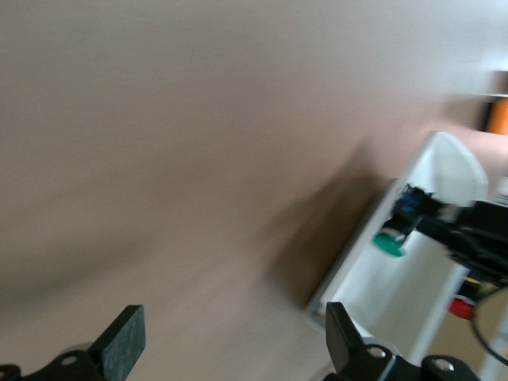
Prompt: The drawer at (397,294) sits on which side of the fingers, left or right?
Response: right

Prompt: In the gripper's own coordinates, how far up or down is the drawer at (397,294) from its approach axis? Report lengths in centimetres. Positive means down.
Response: 10.8

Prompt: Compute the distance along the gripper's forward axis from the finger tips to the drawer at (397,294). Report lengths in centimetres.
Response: 27.1

